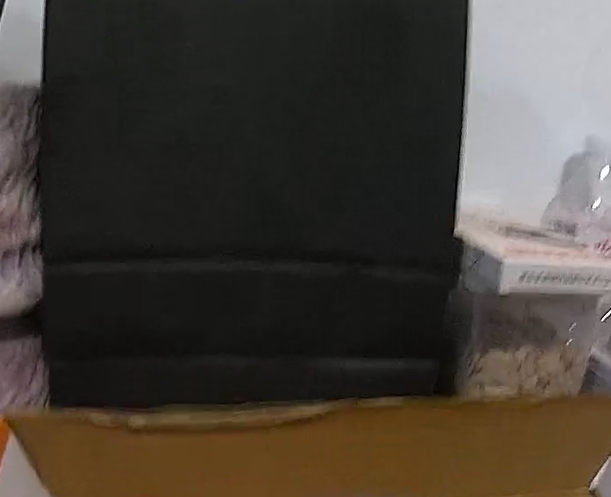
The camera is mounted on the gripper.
Query: Estimate depth: point x=199, y=297. Give it in cm.
Result: 40.3 centimetres
Query: What's the length of the vector from point x=199, y=297 to point x=419, y=131? Give it in cm.
Result: 16.9 centimetres
Query: depth of point x=174, y=44
Give it in cm.
Result: 37.3 centimetres
Query: What distance is point x=578, y=400 from the camera at? Give it in cm.
Result: 31.1 centimetres
